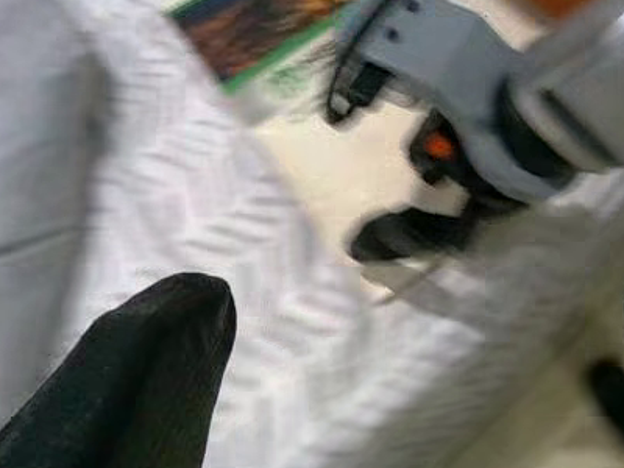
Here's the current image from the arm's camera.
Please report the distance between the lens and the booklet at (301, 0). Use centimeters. 44.1 centimeters
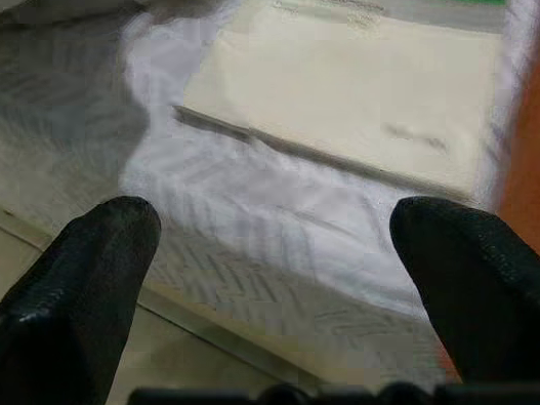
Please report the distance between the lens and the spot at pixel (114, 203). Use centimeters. 9.0 centimeters
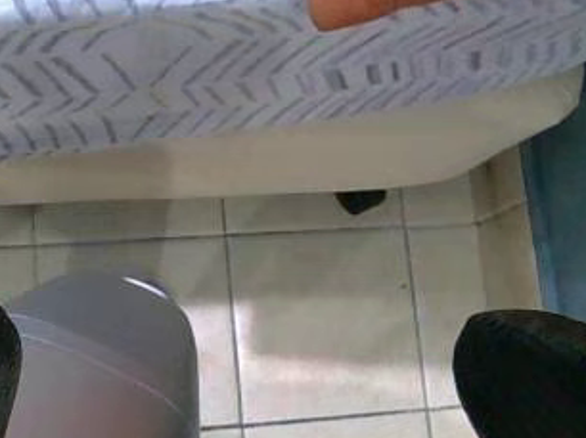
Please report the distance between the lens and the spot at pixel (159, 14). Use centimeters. 34.9 centimeters
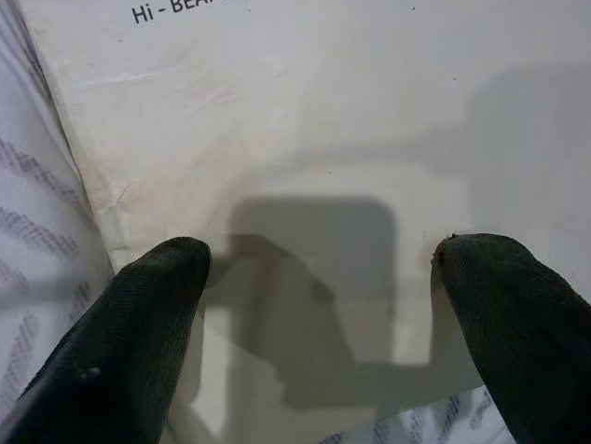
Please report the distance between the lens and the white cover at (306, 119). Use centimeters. 10.7 centimeters
